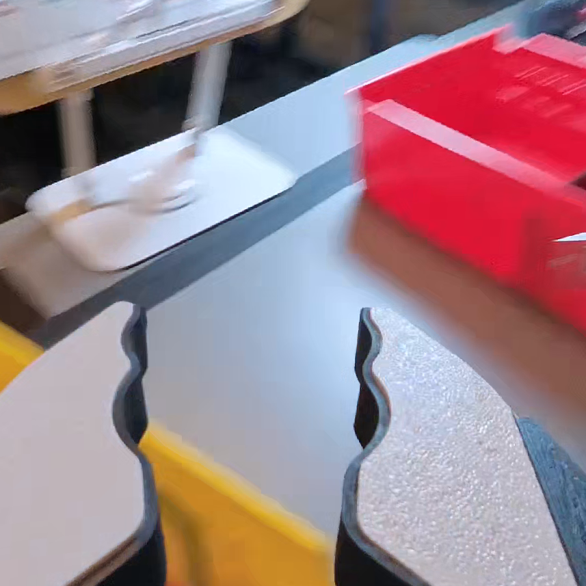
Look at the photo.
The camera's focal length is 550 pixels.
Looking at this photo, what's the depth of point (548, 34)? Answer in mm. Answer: approx. 897 millimeters
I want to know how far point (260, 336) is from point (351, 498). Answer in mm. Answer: approx. 354 millimeters
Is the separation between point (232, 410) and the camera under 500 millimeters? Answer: yes
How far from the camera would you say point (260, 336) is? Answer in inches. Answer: approx. 16.9 inches
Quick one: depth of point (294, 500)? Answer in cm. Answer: approx. 32.8 centimeters
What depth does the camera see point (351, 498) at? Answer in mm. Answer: approx. 76 millimeters
